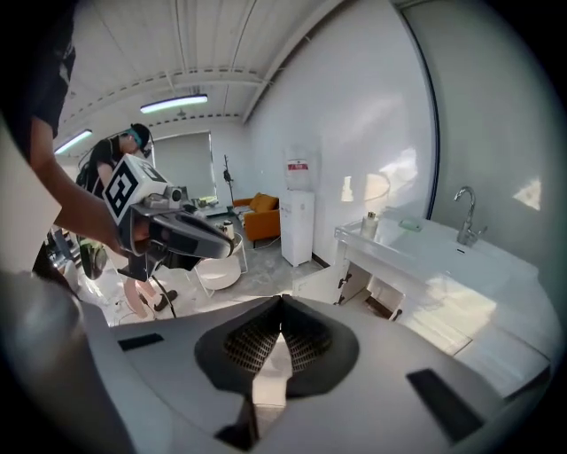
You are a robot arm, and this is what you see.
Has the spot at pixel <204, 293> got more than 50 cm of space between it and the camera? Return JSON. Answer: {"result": true}
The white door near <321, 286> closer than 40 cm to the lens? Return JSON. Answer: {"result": false}
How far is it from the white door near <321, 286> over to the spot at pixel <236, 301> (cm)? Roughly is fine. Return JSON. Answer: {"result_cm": 91}
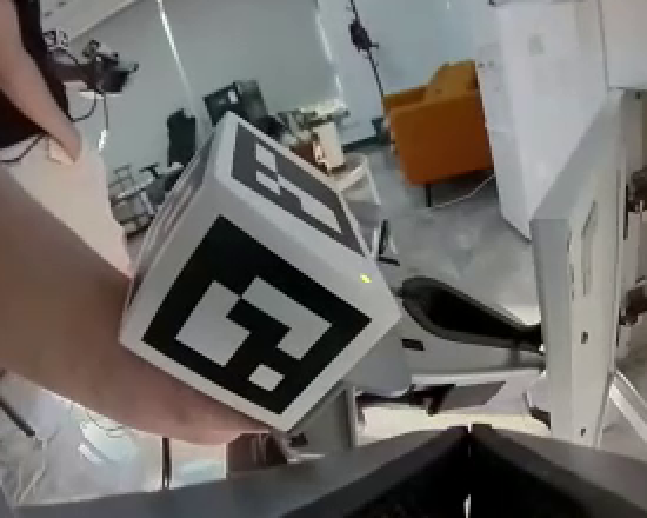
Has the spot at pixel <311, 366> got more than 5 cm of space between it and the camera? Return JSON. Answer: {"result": true}
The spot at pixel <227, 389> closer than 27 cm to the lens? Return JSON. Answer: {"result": true}
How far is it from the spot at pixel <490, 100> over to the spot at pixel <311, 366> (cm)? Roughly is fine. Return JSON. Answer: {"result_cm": 131}
